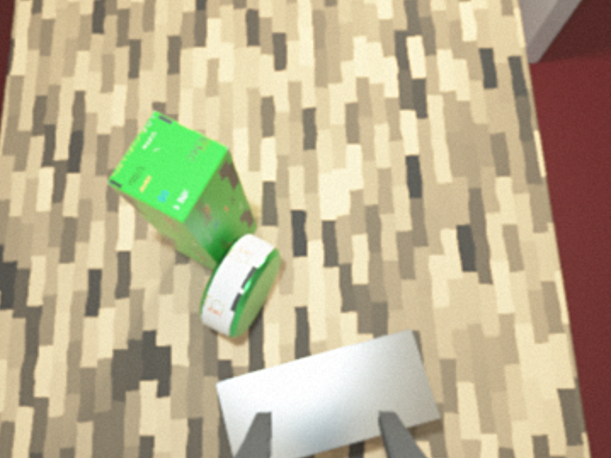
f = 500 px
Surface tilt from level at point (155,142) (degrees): 0 degrees
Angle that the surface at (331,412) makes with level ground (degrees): 0 degrees
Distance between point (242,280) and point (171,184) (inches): 4.0 in
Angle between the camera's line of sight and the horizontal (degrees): 73 degrees
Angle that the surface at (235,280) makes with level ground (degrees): 3 degrees
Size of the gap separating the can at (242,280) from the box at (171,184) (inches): 0.2 in
